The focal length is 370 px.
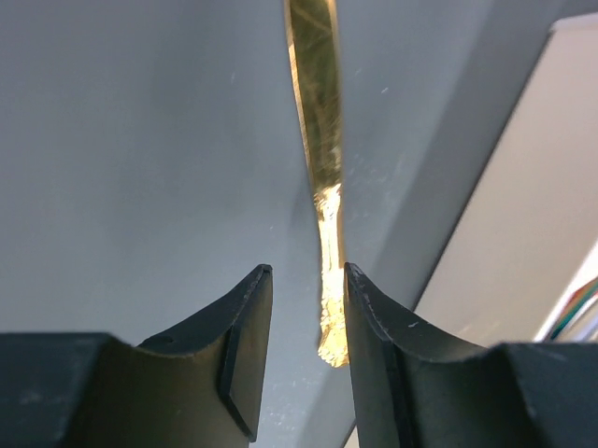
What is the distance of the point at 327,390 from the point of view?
225 millimetres

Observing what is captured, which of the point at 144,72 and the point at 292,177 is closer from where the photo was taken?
the point at 144,72

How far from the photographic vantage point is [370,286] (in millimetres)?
114

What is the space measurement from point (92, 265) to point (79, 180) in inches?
1.62

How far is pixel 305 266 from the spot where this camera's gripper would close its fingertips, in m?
0.04

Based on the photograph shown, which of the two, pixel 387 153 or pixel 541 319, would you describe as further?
pixel 387 153

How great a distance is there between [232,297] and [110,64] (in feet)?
0.34

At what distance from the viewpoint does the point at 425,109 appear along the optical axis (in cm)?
16.5

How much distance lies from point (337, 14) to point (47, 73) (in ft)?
0.37

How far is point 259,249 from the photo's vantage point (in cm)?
17.9

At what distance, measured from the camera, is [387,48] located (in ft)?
0.50

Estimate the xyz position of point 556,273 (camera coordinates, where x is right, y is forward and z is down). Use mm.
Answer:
(95, 135, 18)

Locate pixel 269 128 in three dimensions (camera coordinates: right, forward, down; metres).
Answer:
(-0.015, 0.157, -0.042)

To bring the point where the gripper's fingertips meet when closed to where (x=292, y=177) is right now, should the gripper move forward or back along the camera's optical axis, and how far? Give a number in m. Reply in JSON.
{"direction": "forward", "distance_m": 0.019}

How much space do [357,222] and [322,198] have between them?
0.02m

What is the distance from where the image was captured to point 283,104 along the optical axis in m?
0.15

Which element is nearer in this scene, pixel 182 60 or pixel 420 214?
pixel 182 60

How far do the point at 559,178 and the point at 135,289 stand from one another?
7.60 inches

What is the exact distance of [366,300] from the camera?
0.10 meters

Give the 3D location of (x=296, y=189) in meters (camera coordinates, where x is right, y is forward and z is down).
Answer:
(-0.003, 0.170, -0.016)

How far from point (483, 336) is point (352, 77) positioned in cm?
12.6

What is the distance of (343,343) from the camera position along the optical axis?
0.21 meters

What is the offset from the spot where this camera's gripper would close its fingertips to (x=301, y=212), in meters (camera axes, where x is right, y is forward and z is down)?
(-0.002, 0.026, -0.025)

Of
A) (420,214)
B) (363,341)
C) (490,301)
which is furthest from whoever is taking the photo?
(420,214)

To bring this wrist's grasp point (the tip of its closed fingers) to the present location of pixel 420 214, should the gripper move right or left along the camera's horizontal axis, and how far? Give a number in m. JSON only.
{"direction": "right", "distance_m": 0.059}

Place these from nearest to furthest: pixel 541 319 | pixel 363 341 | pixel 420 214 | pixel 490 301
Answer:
pixel 363 341, pixel 541 319, pixel 490 301, pixel 420 214

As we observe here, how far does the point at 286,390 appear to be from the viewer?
0.22 meters
